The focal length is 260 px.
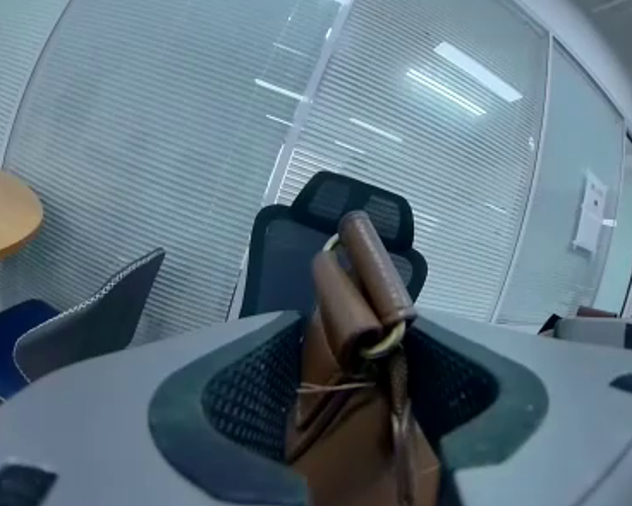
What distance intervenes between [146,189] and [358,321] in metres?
0.896

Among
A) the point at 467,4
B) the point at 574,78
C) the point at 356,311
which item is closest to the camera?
the point at 356,311

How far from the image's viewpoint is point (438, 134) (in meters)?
0.831

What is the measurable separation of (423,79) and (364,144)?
36.4 centimetres

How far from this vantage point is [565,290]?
3.848ft

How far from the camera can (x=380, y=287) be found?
9.3 centimetres

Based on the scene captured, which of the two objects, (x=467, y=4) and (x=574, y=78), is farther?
(x=574, y=78)

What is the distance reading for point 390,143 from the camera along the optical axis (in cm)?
81.6

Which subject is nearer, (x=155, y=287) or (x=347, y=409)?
(x=347, y=409)

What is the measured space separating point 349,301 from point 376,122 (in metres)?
0.856

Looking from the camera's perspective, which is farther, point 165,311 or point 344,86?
point 165,311

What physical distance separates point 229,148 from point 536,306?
1628 mm

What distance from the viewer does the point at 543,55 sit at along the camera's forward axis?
0.796m

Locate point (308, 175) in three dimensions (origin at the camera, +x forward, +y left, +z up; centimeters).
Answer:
(81.2, 2.8, 24.7)

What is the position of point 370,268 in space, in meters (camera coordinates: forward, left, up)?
(0.097, -0.020, -0.006)

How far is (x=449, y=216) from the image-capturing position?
92.2 centimetres

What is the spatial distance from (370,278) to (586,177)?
1.859 m

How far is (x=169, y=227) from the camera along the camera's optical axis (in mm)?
797

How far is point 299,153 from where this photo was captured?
789mm

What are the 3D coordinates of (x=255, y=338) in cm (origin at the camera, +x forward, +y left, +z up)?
(8.7, 2.0, -2.8)

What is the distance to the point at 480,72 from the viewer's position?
2.567 ft

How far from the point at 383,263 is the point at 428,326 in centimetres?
2.8

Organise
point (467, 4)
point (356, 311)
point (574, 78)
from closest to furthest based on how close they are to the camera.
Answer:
point (356, 311) → point (467, 4) → point (574, 78)
